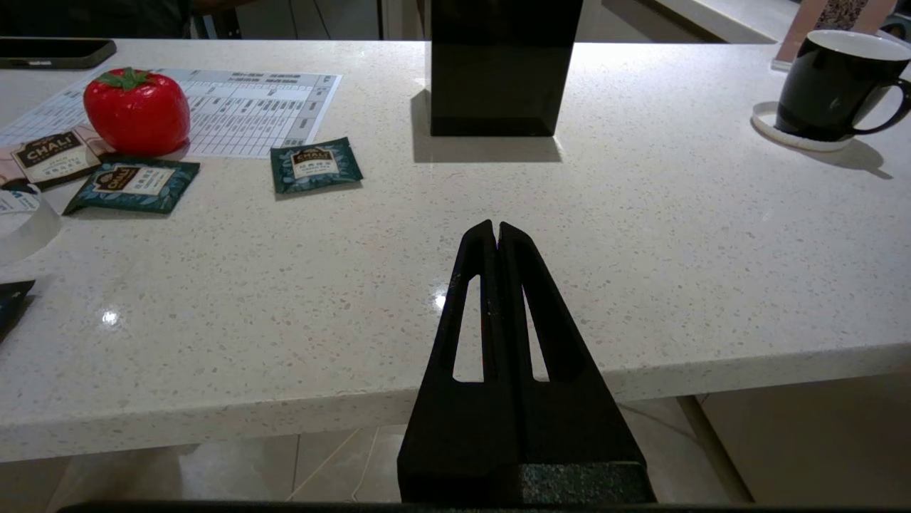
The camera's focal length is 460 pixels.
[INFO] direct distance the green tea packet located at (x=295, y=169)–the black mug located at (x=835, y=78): 52.3 centimeters
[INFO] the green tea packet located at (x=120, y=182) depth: 36.8 centimeters
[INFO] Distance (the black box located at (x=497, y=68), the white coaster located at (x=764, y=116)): 33.1 centimeters
